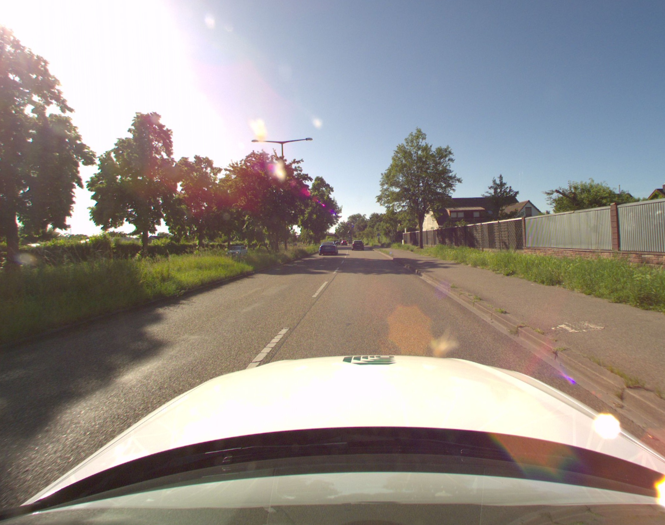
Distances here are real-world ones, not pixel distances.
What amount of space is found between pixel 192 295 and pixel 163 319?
3033mm

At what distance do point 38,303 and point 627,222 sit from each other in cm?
1566

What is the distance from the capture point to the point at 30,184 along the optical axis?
67.0 feet

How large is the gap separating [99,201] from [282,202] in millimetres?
18282

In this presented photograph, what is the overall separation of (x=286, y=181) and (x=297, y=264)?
8.68 meters

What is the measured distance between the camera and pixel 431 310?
659cm

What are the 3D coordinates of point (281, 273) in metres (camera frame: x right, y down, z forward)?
(-2.37, 0.47, 15.55)

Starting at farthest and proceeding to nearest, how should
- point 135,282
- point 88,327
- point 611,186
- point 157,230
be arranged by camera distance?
1. point 157,230
2. point 611,186
3. point 135,282
4. point 88,327

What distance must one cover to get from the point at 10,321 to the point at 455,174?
3352cm

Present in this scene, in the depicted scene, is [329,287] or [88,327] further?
[329,287]

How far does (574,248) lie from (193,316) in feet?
47.2

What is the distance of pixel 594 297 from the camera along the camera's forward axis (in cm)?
599

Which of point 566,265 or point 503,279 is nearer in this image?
point 566,265

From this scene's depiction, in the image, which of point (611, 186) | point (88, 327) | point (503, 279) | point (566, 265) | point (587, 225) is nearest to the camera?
point (88, 327)

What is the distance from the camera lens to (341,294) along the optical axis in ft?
29.3

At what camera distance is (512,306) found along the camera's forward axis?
5968 mm

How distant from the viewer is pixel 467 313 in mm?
6169

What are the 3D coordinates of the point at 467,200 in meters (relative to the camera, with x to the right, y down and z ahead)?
(22.50, -10.07, 49.10)

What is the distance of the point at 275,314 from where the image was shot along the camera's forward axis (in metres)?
6.80

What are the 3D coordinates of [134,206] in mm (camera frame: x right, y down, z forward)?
(-17757, -5115, 30274)

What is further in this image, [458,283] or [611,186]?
[611,186]

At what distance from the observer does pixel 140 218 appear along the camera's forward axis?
30.5 meters

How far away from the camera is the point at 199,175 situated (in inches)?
1683
